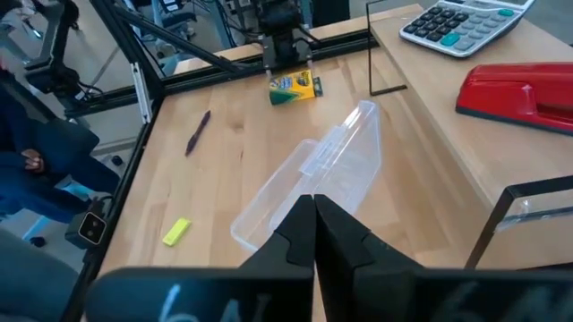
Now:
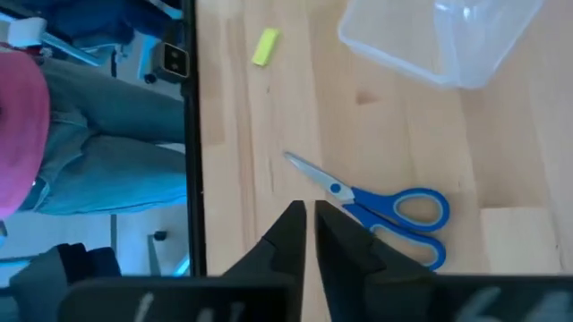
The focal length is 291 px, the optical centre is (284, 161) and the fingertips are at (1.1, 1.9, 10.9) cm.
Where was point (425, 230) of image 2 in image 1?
out of view
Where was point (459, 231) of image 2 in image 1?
out of view
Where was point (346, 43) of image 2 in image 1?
[235, 238]
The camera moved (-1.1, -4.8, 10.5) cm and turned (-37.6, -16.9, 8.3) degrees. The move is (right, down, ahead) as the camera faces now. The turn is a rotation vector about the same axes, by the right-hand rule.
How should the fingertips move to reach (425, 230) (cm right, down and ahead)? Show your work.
Match in image 1: out of view, so can't triangulate
Estimated depth: about 26.8 cm
Right of the camera = (x - centre x) * depth / focal length = (425 - 284) * 26.8 / 291 = 13.0 cm
Down from the camera = (y - centre y) * depth / focal length = (230 - 161) * 26.8 / 291 = 6.4 cm
Offset = (right, down, depth) - fingertips = (13.0, 6.4, 26.8) - (1.1, 1.9, 10.9) = (11.9, 4.5, 15.9) cm
Between the fingers? no
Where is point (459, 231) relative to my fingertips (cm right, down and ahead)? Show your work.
Match in image 1: out of view, so can't triangulate
Estimated depth: about 25.9 cm
Right of the camera: about 15.8 cm
Down from the camera: about 6.3 cm
Offset = (right, down, depth) - fingertips = (15.8, 6.3, 25.9) - (1.1, 1.9, 10.9) = (14.7, 4.4, 15.0) cm
Between the fingers? no
